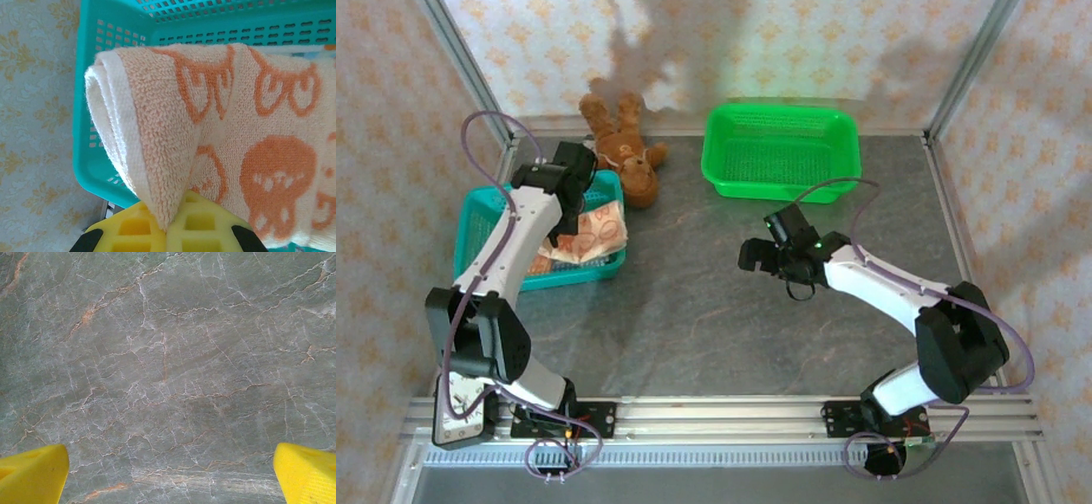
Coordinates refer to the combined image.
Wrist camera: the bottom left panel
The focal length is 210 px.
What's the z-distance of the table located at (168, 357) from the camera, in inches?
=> Approx. 6.9 in.
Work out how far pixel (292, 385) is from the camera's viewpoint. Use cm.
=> Approx. 14.5 cm.
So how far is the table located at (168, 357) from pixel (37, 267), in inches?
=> Approx. 7.1 in.
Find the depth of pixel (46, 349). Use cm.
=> Approx. 21.9 cm.
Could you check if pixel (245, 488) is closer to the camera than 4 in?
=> No.
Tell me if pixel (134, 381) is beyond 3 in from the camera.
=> Yes.
